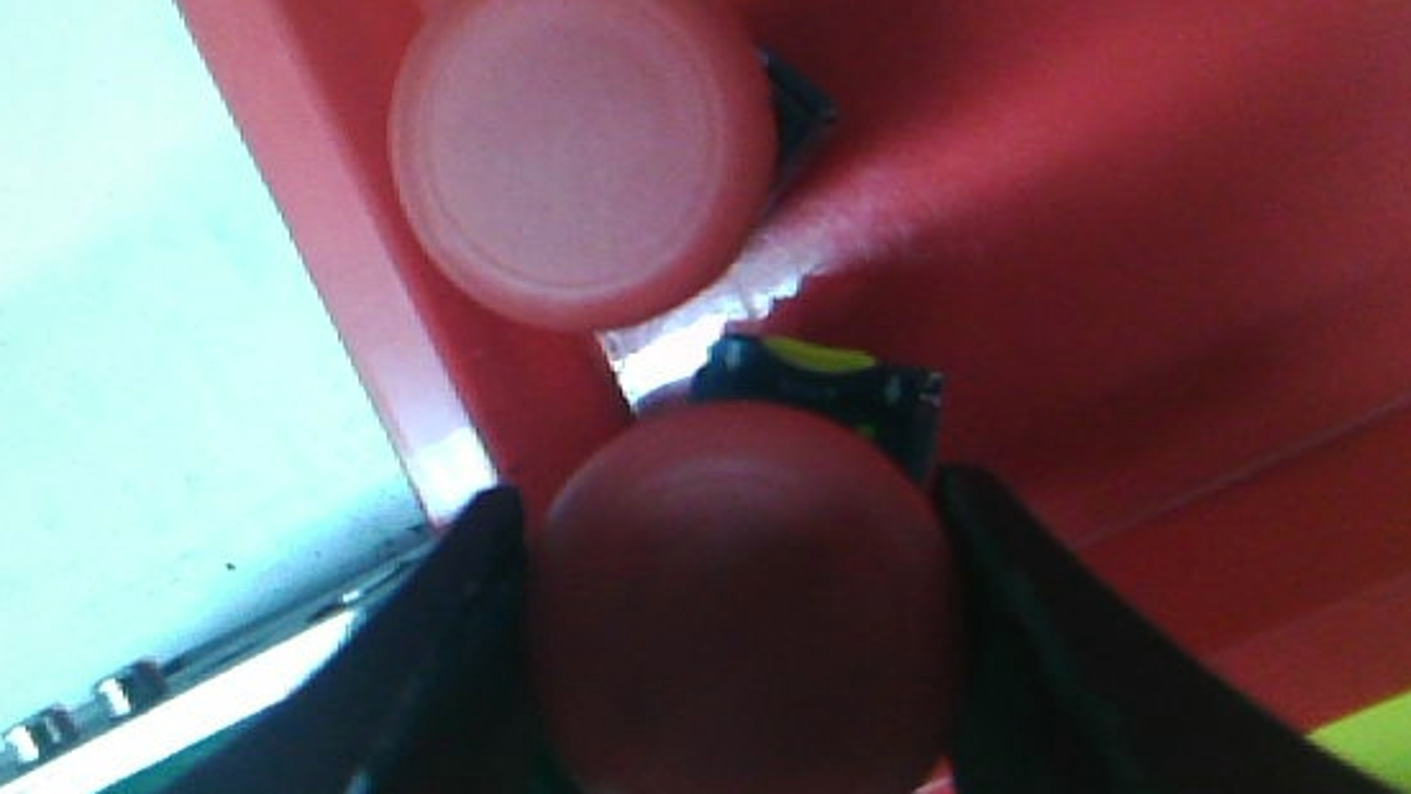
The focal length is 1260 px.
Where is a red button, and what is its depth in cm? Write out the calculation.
Position in the image: (582, 111)
Endpoints: (393, 135), (774, 135)
Size in the image = 774 − 393 = 381 px
True size ≈ 3.8 cm
Distance = focal length × true size / size in the image = 1260 × 3.8 / 381 = 12.6 cm
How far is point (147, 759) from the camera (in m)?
0.138
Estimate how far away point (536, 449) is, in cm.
18.1
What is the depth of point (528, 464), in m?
0.178
